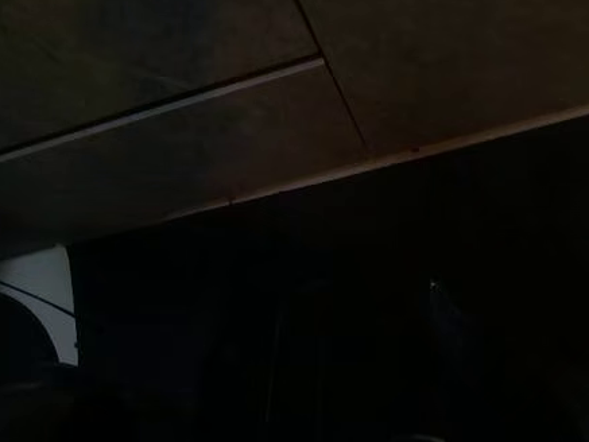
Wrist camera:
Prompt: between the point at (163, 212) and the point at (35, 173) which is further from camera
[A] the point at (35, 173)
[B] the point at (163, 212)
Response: [B]

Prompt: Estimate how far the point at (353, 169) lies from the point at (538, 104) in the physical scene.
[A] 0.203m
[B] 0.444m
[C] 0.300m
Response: [A]

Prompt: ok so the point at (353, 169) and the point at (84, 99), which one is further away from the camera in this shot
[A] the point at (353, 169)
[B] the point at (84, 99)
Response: [A]

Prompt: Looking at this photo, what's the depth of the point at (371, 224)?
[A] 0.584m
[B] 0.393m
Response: [A]

